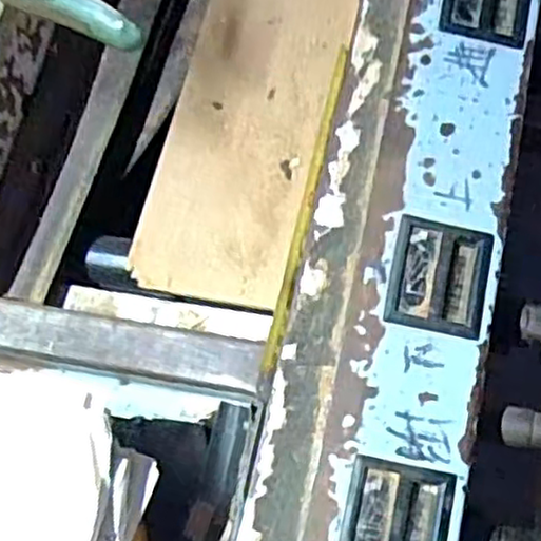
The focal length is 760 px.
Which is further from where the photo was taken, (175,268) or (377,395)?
(175,268)

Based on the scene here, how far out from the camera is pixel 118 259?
461mm

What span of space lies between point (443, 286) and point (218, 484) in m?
0.149

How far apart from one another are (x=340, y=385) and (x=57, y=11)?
0.753 feet

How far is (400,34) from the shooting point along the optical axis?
0.433m

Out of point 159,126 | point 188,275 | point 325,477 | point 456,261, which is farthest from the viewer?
point 159,126

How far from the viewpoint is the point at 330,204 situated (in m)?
0.405

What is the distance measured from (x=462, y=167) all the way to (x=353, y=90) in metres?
0.077

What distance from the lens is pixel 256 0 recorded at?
50.2 cm

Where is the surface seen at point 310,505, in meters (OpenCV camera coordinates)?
(0.018, 0.108, 0.342)

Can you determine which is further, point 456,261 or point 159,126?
point 159,126

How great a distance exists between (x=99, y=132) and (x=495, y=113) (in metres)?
0.231

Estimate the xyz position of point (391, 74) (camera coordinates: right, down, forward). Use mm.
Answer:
(67, -105, 423)

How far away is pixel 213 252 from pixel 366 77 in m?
0.128

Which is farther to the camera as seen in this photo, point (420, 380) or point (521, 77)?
point (521, 77)

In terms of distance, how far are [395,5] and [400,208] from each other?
129 mm

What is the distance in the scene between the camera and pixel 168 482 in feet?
1.242

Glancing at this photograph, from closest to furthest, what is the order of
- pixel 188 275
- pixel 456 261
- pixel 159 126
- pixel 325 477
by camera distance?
pixel 325 477, pixel 456 261, pixel 188 275, pixel 159 126

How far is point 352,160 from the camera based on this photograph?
410 mm

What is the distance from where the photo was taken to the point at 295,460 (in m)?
0.354

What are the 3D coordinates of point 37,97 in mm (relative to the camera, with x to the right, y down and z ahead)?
(-128, -95, 458)

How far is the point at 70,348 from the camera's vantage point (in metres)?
0.406

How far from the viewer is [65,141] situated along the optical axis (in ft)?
1.550
